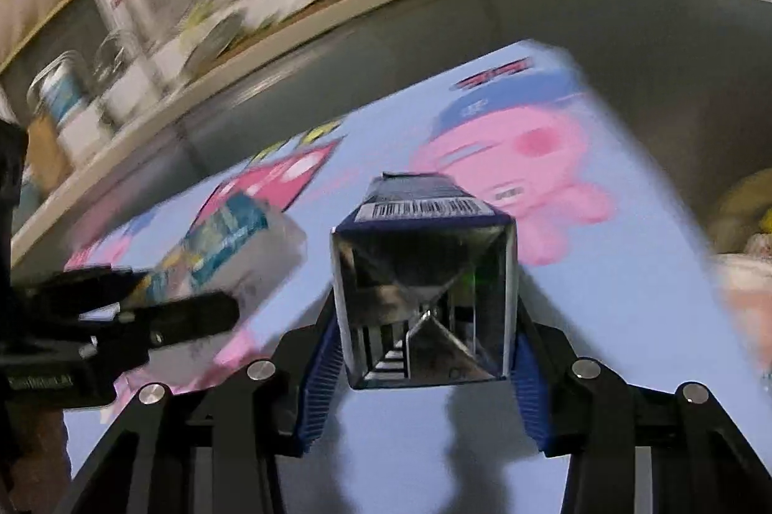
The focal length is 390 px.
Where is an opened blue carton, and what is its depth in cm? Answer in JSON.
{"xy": [422, 289], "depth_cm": 9.1}
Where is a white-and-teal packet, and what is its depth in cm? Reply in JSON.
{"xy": [232, 245], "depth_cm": 15.1}
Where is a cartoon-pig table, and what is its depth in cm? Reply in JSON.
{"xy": [637, 295], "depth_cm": 15.0}
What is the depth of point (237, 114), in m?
0.722
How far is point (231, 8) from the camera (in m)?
1.012
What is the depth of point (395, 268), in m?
0.090
